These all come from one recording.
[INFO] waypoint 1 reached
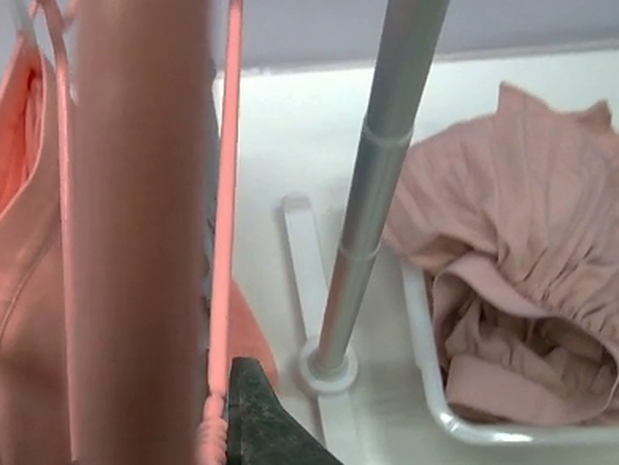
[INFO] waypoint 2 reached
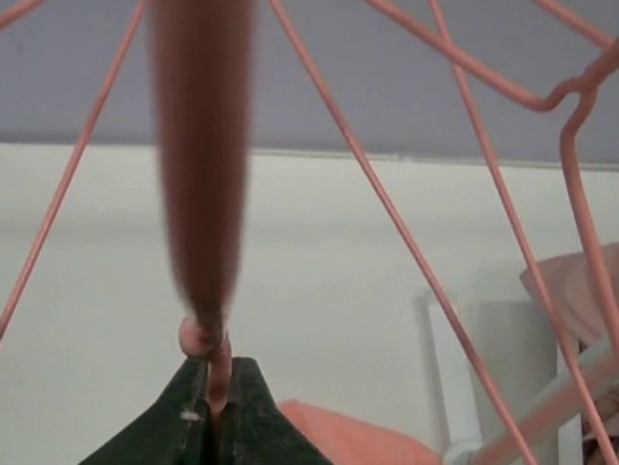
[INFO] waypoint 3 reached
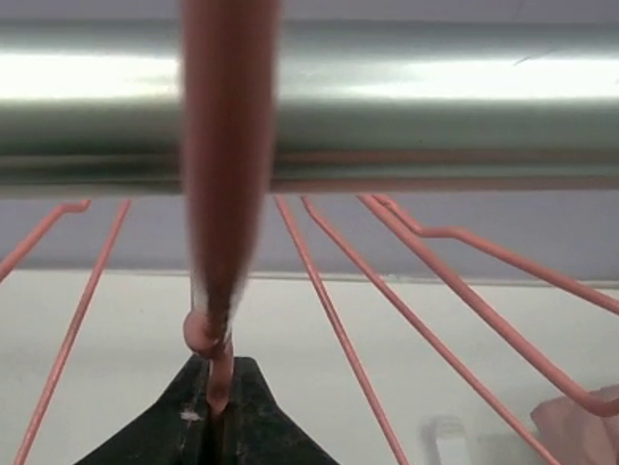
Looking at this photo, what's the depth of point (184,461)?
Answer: around 3.1 in
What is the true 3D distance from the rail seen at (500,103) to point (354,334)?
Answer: around 24.5 in
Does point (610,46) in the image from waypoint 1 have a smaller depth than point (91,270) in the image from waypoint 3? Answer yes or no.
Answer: no
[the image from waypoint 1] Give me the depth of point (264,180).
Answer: around 27.0 in
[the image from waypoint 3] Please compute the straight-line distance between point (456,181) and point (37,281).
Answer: around 26.8 in
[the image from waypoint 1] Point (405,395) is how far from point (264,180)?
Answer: around 10.8 in
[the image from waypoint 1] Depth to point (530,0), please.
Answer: around 29.7 in
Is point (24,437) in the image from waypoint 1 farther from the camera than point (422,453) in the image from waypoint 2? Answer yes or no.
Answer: no
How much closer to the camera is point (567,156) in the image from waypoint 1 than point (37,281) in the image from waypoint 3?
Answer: 4.5 in
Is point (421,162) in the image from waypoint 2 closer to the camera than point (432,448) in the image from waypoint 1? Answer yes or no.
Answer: no
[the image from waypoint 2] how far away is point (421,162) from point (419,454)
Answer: around 14.4 in
